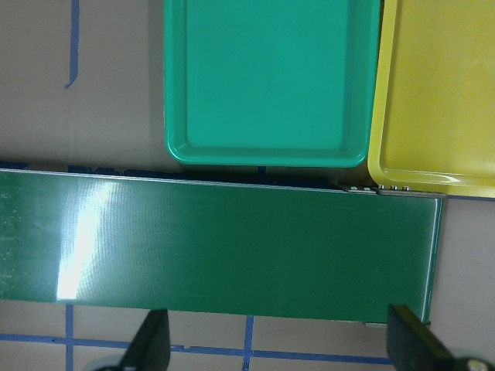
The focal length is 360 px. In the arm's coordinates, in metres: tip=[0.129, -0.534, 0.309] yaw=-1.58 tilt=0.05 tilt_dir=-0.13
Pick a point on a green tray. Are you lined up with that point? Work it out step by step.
Green tray: at (271, 79)
Where the gripper would land: (259, 224)
Gap right in the image ≈ 0.021 m
Gap up in the image ≈ 0.174 m
Image right, in the arm's axes = (cos(yaw), sin(yaw)) = (cos(-1.58), sin(-1.58)) = (-0.009, -1.000)
Image up, in the arm's axes = (-sin(yaw), cos(yaw)) = (1.000, -0.009)
Move = gap right · image right + gap up · image up = 0.021 · (-0.009, -1.000) + 0.174 · (1.000, -0.009) = (0.174, -0.023) m
New position = tip + move = (0.129, -0.534) + (0.174, -0.023) = (0.303, -0.557) m
Length of the move = √(0.174² + (-0.023)²) = 0.176 m
Lined up (within 0.02 m)? 0.176 ≥ 0.02, so no
